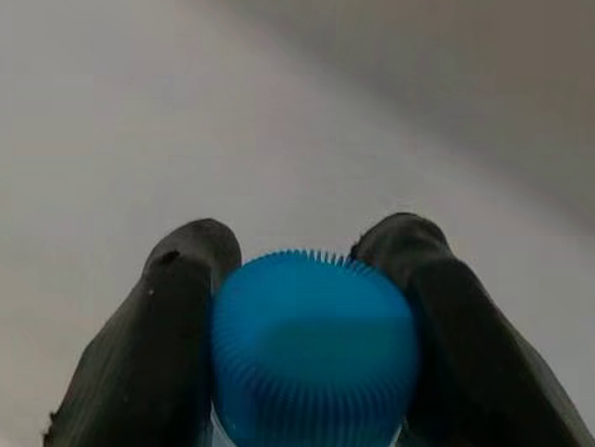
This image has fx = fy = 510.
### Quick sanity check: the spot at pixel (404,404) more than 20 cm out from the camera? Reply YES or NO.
NO

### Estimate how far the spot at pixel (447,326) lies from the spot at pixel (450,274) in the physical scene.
0.9 cm

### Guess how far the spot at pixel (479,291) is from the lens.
7.3 cm

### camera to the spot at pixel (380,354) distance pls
6.8 cm

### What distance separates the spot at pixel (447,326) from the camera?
6.7 cm

